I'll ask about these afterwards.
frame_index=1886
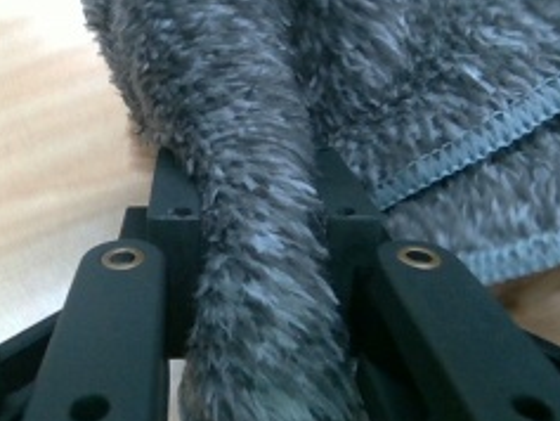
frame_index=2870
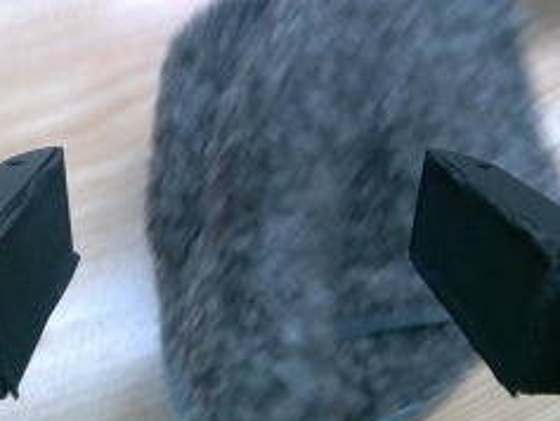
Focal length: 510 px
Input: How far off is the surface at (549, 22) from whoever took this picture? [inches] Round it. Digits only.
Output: 9
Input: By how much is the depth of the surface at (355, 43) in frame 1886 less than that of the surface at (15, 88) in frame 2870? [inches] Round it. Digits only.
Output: 3
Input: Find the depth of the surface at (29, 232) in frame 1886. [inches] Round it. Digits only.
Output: 8
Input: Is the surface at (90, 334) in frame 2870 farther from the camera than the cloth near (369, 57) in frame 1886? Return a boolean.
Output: true
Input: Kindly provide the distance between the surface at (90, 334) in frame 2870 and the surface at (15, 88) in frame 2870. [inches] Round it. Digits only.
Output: 4
